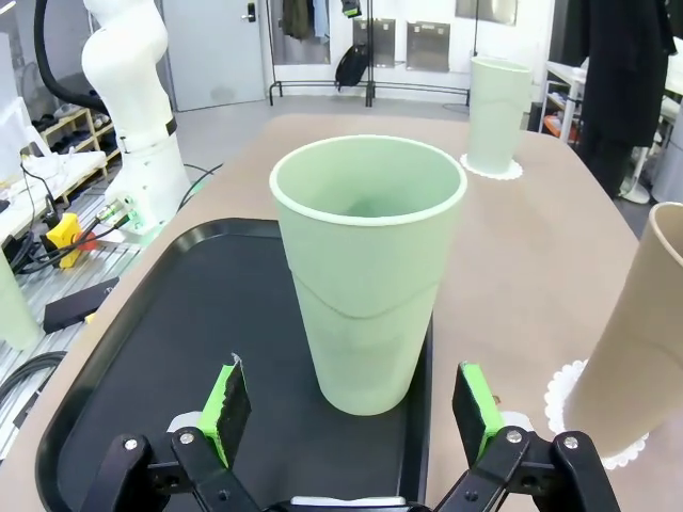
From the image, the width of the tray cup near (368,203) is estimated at 7.1 centimeters.
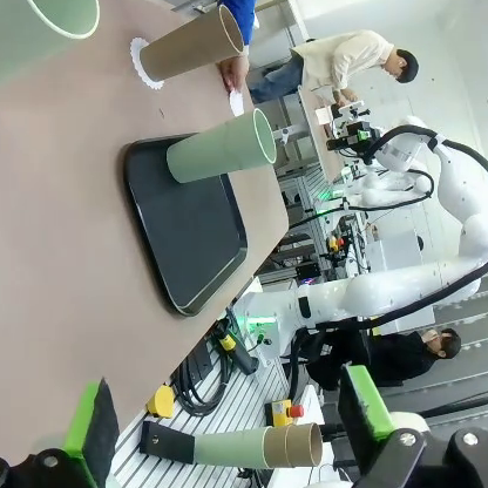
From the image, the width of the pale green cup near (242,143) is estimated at 7.1 centimeters.
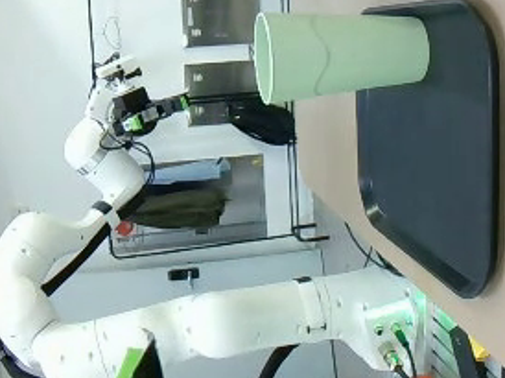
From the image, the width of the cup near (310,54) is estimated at 6.9 centimeters.
